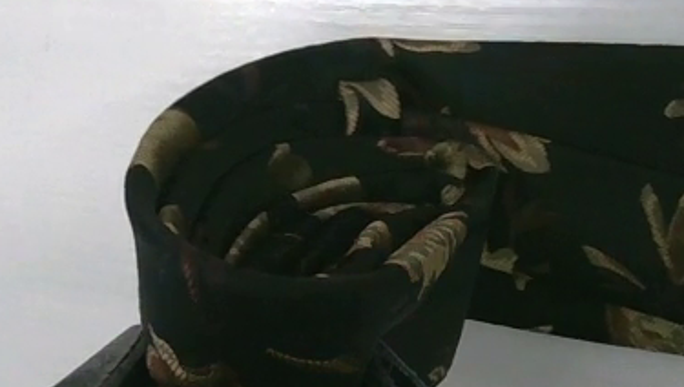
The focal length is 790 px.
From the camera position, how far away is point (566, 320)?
0.630 ft

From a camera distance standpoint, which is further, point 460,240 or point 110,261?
point 110,261

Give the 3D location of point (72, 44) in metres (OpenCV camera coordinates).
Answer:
(-0.075, -0.041, 0.216)

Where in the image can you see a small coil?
[301, 265]

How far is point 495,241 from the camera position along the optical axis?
19.1 centimetres

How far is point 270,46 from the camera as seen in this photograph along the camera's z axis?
204mm

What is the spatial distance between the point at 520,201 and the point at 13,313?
0.512ft

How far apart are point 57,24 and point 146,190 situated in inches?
4.33

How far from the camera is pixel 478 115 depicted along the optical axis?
0.614 feet

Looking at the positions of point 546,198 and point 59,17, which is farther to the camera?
point 59,17

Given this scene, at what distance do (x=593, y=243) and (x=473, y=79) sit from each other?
0.05m

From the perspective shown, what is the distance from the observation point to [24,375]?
0.24 m

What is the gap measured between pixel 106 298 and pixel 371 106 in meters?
0.10

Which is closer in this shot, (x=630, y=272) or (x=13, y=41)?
(x=630, y=272)

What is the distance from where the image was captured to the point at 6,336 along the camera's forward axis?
0.24 meters

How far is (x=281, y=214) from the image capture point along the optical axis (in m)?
0.16

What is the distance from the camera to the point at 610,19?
0.18 metres

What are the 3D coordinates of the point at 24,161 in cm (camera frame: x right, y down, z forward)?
(-9.3, -0.9, 22.7)
